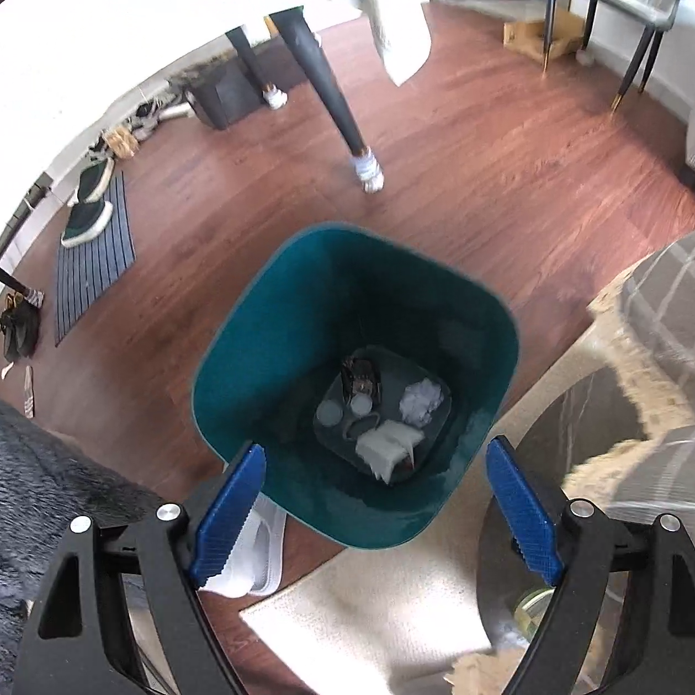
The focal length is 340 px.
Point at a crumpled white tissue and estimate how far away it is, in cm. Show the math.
Pixel: (421, 400)
Edge pixels: (402, 395), (436, 409)
Apparent size = sqrt((436 - 402)**2 + (409 - 395)**2) = 37 px
Actual size ~ 5.3 cm
Distance from the camera = focal length * actual size / apparent size = 340 * 5.3 / 37 = 48.7 cm
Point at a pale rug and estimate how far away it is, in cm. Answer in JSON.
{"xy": [376, 613], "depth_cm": 41.5}
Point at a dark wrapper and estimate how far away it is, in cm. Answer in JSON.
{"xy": [359, 378], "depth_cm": 49.9}
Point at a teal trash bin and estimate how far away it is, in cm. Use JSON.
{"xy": [243, 364], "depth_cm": 31.3}
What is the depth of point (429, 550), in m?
0.439
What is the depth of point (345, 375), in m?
0.506
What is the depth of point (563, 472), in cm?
33.3
